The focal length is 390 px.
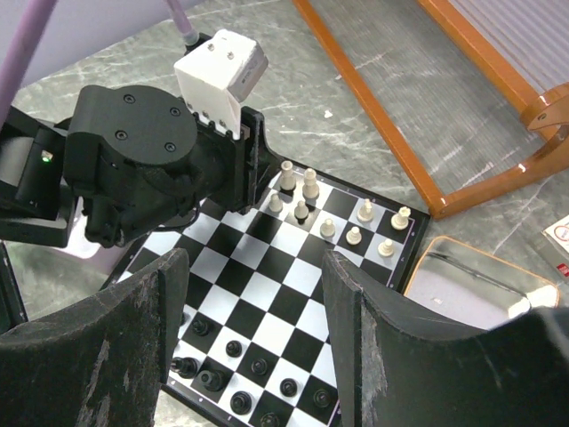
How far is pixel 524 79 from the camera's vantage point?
12.57 inches

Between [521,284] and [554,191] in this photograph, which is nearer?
[521,284]

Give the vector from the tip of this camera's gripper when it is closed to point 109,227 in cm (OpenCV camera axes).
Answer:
(-11.3, -0.8, 12.0)

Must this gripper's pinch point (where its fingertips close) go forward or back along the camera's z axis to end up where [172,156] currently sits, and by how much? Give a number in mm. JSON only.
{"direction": "forward", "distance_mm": 69}

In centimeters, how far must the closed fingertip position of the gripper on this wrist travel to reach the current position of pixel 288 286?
25.4

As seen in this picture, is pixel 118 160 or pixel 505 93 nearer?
pixel 118 160

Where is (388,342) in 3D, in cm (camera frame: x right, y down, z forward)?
(1.8, 2.2, 6.7)

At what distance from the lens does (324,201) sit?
43.9 centimetres

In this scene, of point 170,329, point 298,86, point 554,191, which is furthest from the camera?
point 298,86

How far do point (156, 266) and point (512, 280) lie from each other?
37.6 centimetres

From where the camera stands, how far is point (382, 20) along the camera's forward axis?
1.950 ft

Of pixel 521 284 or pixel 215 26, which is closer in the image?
pixel 521 284

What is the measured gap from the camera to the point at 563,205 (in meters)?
0.441

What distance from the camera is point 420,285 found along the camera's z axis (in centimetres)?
40.2

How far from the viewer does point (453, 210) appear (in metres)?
0.427

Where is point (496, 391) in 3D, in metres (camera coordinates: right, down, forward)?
(0.022, 0.019, 0.042)

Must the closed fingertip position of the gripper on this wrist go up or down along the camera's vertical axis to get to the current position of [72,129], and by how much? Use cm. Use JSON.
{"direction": "up", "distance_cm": 6.3}

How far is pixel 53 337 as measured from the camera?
0.202 feet

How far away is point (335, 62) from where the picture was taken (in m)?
0.536

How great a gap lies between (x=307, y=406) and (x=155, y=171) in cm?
25.3

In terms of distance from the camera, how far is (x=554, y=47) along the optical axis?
423mm

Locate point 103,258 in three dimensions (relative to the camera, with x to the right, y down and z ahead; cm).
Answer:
(-19.5, 4.8, 40.6)

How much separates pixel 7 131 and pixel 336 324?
239 mm

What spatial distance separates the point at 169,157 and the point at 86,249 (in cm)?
23.5

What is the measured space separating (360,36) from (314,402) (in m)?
0.500

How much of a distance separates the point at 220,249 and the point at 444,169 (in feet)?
0.926

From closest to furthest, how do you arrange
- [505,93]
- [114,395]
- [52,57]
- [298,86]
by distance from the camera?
1. [114,395]
2. [505,93]
3. [298,86]
4. [52,57]
